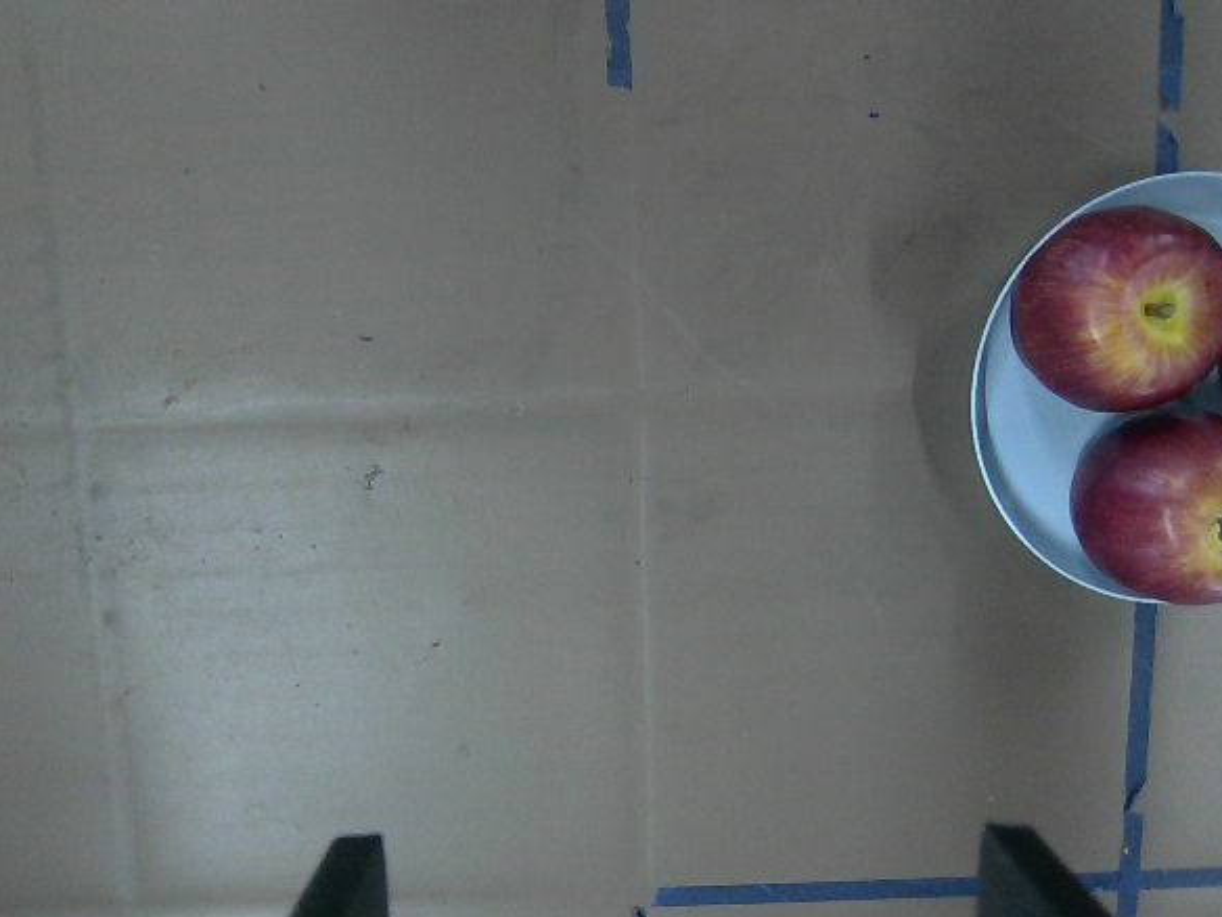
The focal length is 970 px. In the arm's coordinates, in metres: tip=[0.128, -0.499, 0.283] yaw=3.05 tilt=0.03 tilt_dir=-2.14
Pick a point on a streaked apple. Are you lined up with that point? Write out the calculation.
Streaked apple: at (1124, 308)
Where the gripper would land: (630, 583)
Error right in the picture ≈ 0.181 m
Error up in the picture ≈ 0.108 m
Picture right, in the arm's axes = (cos(yaw), sin(yaw)) = (cos(3.05), sin(3.05)) = (-0.996, 0.091)
Picture up, in the arm's axes = (-sin(yaw), cos(yaw)) = (-0.091, -0.996)
Move = error right × picture right + error up × picture up = 0.181 × (-0.996, 0.091) + 0.108 × (-0.091, -0.996) = (-0.190, -0.091) m
New position = tip + move = (0.128, -0.499) + (-0.190, -0.091) = (-0.062, -0.590) m
Distance to move = √((-0.190)² + (-0.091)²) = 0.211 m
Lined up (within 0.02 m)? 0.211 ≥ 0.02, so no
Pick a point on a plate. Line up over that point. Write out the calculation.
Plate: at (1030, 434)
Where the gripper would land: (630, 583)
Error right in the picture ≈ 0.174 m
Error up in the picture ≈ 0.062 m
Picture right, in the arm's axes = (cos(yaw), sin(yaw)) = (cos(3.05), sin(3.05)) = (-0.996, 0.091)
Picture up, in the arm's axes = (-sin(yaw), cos(yaw)) = (-0.091, -0.996)
Move = error right × picture right + error up × picture up = 0.174 × (-0.996, 0.091) + 0.062 × (-0.091, -0.996) = (-0.179, -0.046) m
New position = tip + move = (0.128, -0.499) + (-0.179, -0.046) = (-0.051, -0.545) m
Distance to move = √((-0.179)² + (-0.046)²) = 0.185 m
Lined up already (within 0.02 m)? 0.185 ≥ 0.02, so no
